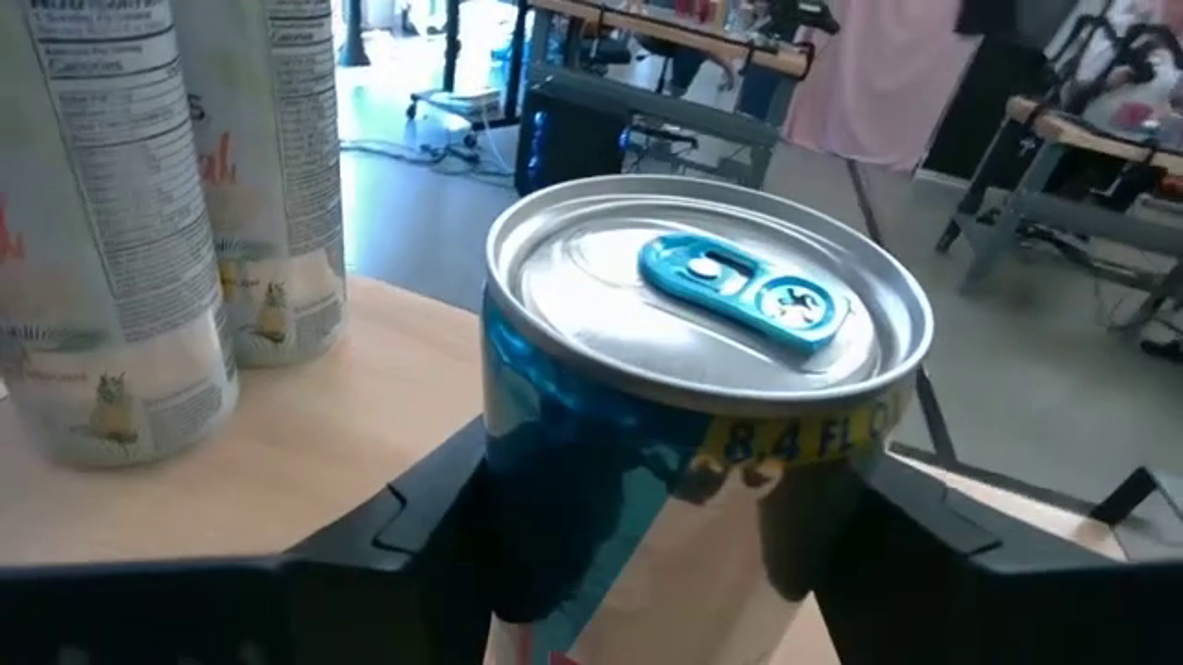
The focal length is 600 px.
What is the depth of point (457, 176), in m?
2.940
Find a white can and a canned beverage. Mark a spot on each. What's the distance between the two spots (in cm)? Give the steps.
White can: pixel (256, 43), depth ≈ 16.8 cm
Canned beverage: pixel (708, 326), depth ≈ 6.6 cm
Difference in the image plane ≈ 13.7 cm
Depth difference = 16.8 - 6.6 = 10.2 cm
Straight-line distance = sqrt(difference in the image plane^2 + depth difference^2) = sqrt(13.7^2 + 10.2^2) = 17.1 cm
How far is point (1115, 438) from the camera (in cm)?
213.1
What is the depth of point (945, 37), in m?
3.938
